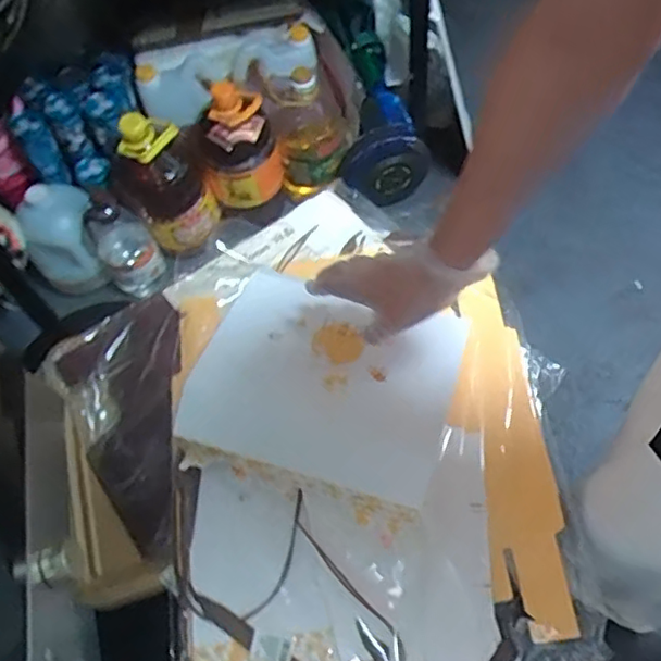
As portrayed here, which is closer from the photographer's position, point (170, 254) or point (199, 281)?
point (199, 281)

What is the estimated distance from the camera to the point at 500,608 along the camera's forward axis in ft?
2.256

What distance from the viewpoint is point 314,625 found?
2.285ft

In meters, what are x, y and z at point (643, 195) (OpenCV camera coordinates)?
(0.777, -0.337, 1.663)

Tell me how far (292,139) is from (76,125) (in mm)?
567

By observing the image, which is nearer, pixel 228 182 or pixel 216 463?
pixel 216 463

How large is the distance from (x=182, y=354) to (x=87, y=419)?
0.504 feet

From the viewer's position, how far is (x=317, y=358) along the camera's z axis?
70.4cm

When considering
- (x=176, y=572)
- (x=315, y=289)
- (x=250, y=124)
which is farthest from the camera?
(x=250, y=124)

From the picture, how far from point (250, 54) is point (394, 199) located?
19.89 inches

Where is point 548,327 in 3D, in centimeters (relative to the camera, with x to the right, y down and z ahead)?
(47.3, -0.6, 145.1)

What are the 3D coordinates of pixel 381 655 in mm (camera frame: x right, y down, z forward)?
(51, 330, 679)

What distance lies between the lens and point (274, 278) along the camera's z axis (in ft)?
2.810

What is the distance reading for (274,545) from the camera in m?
0.746

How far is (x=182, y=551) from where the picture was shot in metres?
0.749

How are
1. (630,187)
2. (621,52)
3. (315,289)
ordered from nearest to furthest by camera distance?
(621,52), (315,289), (630,187)

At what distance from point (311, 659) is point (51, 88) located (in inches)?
65.57

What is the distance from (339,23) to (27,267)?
992 millimetres

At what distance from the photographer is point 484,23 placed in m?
1.521

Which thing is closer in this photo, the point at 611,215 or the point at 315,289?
the point at 315,289

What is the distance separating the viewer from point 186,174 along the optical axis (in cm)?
158.1

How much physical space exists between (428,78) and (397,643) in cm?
127.9

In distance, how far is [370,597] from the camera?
27.84 inches
